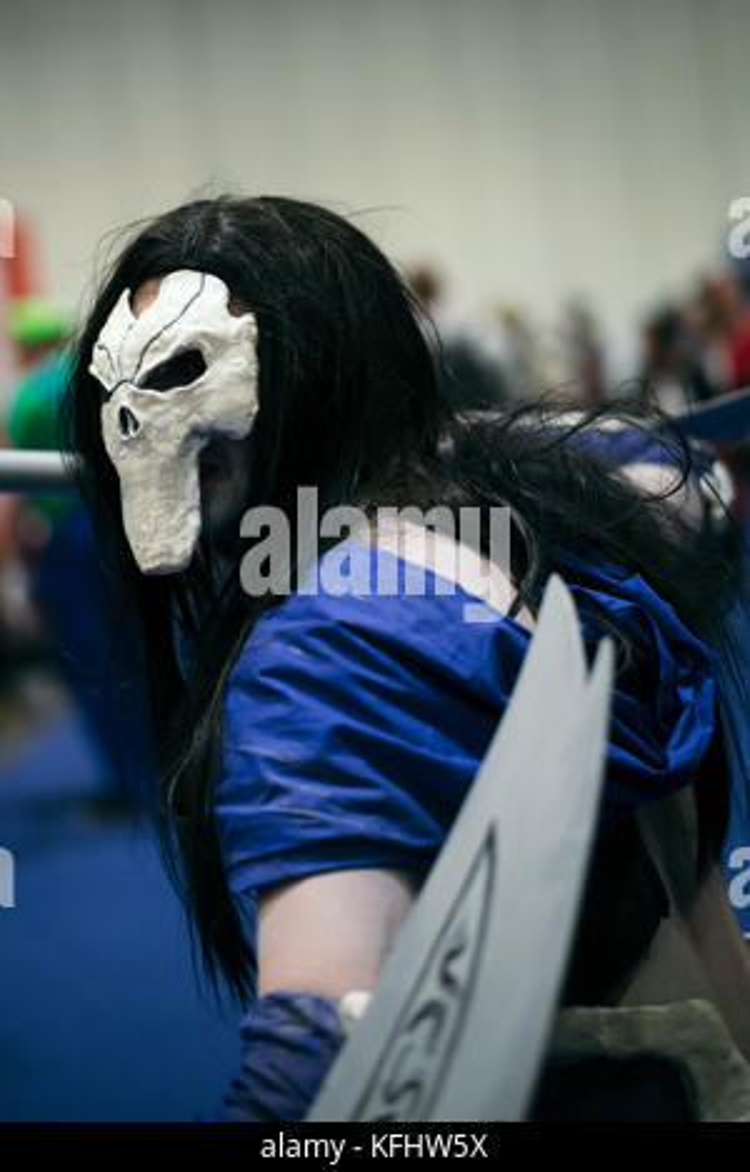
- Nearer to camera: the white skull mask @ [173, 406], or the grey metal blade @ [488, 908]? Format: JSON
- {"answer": "grey metal blade"}
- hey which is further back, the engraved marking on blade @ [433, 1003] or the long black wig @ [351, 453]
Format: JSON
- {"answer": "long black wig"}
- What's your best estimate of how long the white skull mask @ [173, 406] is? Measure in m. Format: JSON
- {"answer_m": 0.23}
